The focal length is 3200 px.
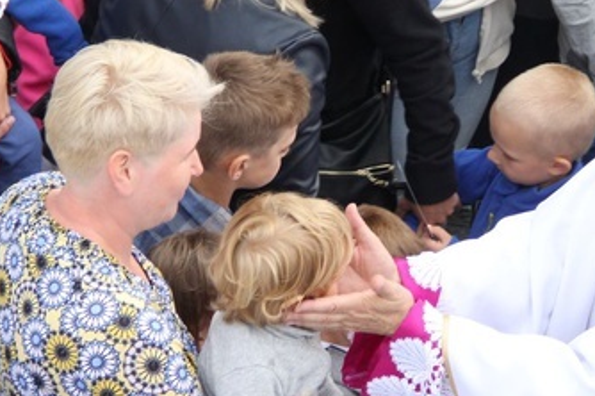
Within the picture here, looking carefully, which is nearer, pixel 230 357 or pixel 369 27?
pixel 230 357

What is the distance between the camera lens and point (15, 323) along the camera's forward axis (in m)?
5.82

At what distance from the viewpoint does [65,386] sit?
5.72 meters

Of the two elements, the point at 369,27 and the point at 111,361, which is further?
the point at 369,27

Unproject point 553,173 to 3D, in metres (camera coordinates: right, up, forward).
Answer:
(0.72, 0.07, 8.97)

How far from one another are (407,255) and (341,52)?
132cm

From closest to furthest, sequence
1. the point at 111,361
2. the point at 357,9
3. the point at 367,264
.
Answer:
the point at 111,361 → the point at 367,264 → the point at 357,9

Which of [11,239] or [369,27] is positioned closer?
[11,239]

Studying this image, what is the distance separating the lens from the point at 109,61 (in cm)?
602

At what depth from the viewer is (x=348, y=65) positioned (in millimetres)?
8853

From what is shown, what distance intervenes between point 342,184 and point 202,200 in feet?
6.09

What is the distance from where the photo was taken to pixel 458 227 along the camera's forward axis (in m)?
11.6

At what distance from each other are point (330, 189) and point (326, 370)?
2713 millimetres

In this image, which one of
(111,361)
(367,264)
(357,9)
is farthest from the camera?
(357,9)

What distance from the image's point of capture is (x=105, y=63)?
19.7 feet

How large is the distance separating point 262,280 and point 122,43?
55 cm

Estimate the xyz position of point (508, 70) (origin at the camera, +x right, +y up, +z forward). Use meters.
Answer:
(0.74, 0.45, 11.22)

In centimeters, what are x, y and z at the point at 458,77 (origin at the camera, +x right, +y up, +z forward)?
(53, 39, 1049)

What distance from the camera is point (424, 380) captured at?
6.45 m

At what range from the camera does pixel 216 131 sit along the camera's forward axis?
7.18 metres

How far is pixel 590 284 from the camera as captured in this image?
7.04 m

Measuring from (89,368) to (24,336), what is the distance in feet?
0.52

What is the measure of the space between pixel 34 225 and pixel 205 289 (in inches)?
34.1
